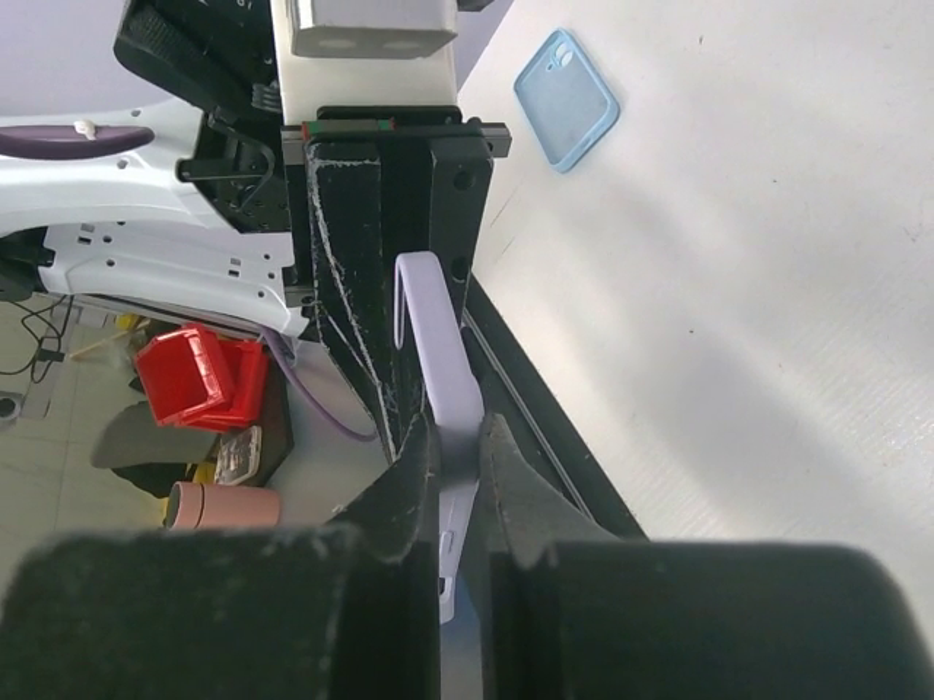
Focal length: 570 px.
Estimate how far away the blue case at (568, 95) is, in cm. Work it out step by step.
Real span ≈ 7.9 cm
Edges: (530, 121), (599, 76)
Apparent span = √((599 − 530)² + (121 − 76)²) = 82 px
Distance = focal length × real span / apparent span = 570 × 7.9 / 82 = 54.9 cm
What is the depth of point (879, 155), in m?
0.314
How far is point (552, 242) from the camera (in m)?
0.497
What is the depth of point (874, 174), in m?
0.313
